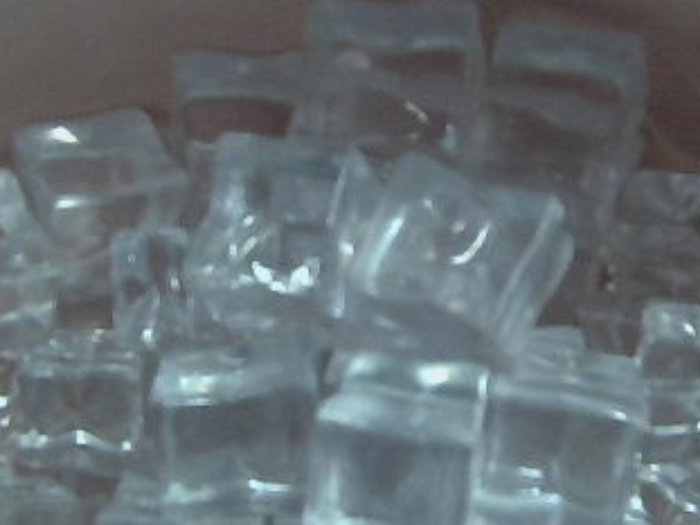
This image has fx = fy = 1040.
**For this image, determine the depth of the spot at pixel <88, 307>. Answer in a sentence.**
That's 164mm.

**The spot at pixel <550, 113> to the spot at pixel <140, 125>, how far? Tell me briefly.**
approx 64mm

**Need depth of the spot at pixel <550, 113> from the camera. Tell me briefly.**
Close to 143mm.

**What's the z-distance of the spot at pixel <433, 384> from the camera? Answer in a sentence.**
I'd say 143mm.

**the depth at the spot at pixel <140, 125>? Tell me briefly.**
164mm or so.

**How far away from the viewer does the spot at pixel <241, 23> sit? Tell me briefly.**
148mm from the camera.

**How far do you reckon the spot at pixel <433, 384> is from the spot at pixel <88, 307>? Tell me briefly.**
~57mm

